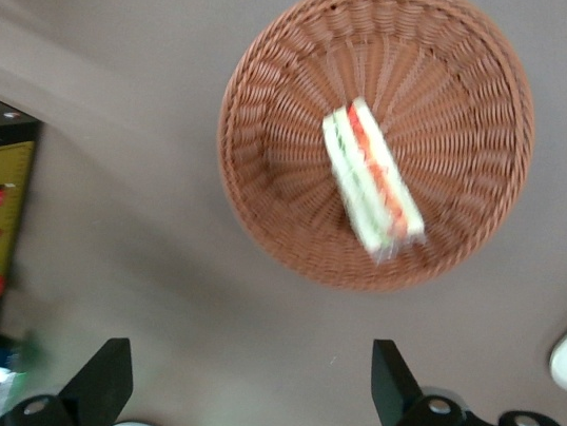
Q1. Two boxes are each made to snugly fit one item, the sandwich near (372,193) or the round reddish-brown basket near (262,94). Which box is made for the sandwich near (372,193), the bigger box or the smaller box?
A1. The smaller box

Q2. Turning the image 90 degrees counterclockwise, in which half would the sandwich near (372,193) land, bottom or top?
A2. Top

